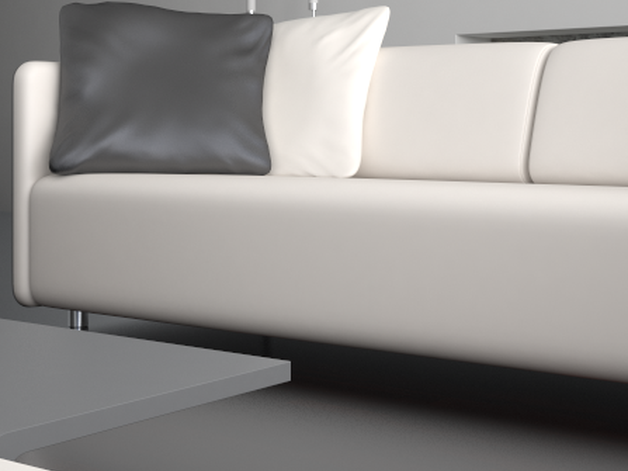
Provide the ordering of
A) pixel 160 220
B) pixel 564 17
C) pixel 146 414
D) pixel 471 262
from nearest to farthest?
1. pixel 146 414
2. pixel 471 262
3. pixel 160 220
4. pixel 564 17

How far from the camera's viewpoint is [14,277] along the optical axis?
307 centimetres

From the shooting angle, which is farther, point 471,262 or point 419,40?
point 419,40

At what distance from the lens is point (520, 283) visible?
7.34 ft

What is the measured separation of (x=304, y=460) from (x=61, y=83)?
1.50 meters

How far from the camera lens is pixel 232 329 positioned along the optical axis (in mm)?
2684

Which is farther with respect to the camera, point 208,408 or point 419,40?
point 419,40

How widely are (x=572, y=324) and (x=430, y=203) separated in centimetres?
35

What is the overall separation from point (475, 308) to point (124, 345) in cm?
130

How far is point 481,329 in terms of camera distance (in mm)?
2293

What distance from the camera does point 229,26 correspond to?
3.18m

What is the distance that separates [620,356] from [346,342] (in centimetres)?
58

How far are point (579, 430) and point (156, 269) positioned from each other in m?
1.08

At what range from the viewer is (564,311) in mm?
2191

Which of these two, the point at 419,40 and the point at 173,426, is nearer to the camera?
the point at 173,426

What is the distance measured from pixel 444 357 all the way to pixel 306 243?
367 millimetres

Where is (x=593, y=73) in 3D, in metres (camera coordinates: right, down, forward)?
(0.64, -0.37, 2.79)

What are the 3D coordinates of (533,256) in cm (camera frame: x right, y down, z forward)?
(39, 4, 222)

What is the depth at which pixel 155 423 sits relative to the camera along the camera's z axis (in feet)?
6.96

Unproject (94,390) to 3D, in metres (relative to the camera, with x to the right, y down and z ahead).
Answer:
(-0.16, 0.11, 0.90)

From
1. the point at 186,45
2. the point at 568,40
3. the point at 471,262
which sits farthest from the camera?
the point at 568,40

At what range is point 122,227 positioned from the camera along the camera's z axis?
9.28 feet

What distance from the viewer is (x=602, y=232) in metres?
2.14
